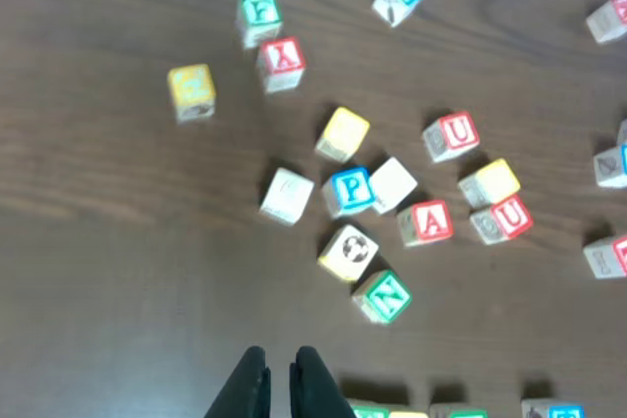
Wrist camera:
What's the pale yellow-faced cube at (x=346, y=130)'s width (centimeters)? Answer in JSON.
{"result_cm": 3.0}
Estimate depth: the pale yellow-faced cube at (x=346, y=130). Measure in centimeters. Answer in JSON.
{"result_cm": 34.9}
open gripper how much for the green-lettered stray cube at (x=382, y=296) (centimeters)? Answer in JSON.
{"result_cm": 3.5}
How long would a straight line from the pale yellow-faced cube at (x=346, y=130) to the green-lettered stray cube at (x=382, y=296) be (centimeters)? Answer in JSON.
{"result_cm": 13.3}
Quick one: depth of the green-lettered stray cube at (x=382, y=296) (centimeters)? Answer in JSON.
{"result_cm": 32.5}
